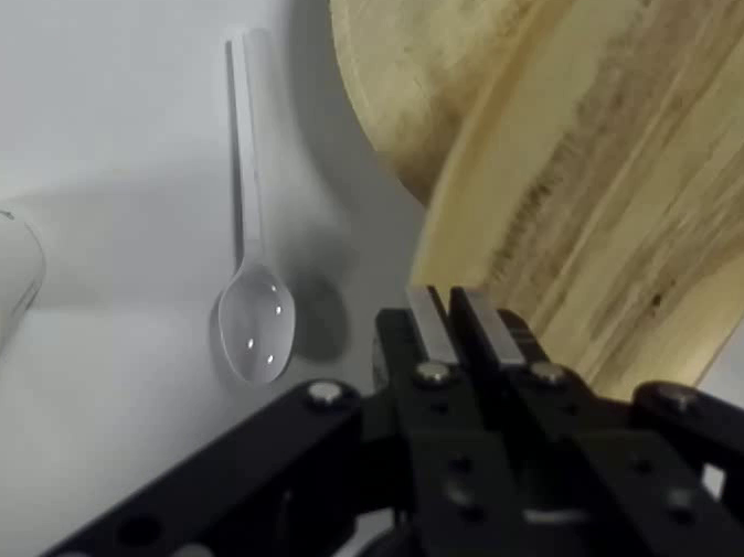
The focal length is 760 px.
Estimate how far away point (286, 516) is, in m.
0.10
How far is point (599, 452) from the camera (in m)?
0.10
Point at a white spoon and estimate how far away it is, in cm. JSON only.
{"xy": [255, 304], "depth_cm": 36.7}
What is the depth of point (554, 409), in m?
0.12
